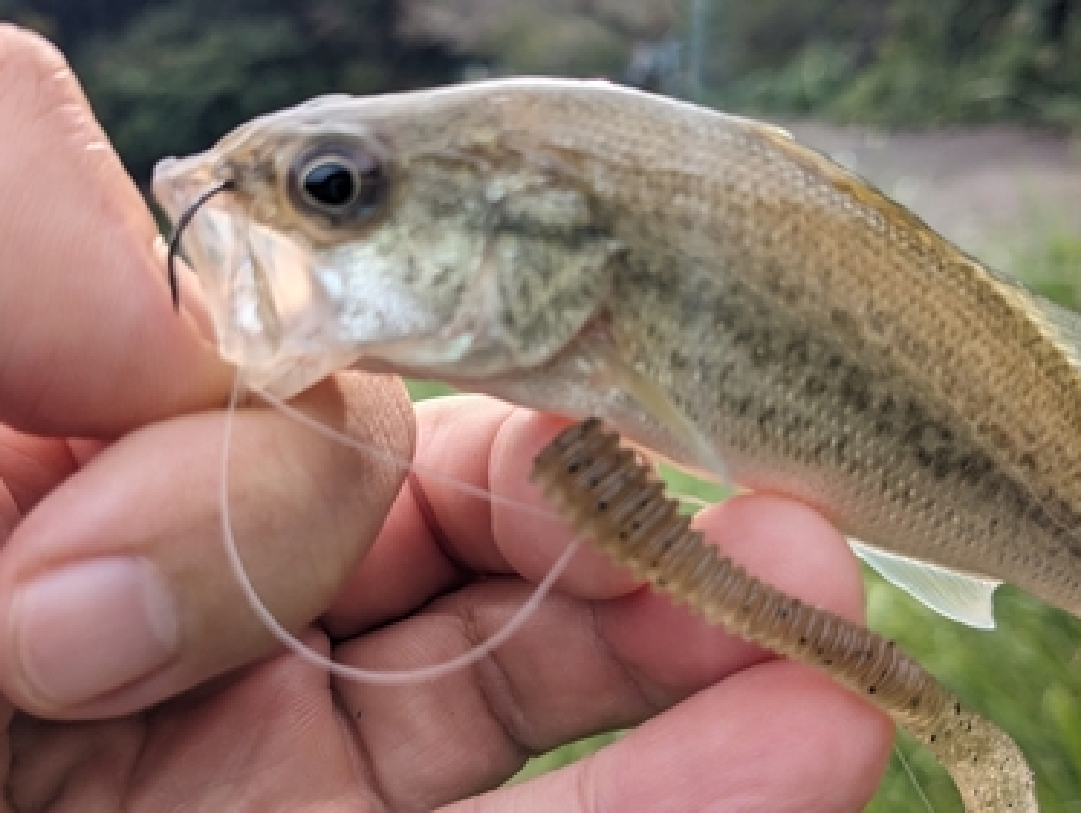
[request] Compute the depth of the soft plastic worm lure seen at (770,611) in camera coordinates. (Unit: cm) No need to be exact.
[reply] 14 cm
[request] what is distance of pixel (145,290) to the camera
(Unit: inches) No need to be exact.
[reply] 6 in
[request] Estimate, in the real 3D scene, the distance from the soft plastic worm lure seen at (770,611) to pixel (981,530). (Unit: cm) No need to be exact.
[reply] 3 cm
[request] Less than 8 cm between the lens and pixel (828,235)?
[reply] nope
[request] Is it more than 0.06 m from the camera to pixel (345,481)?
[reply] yep
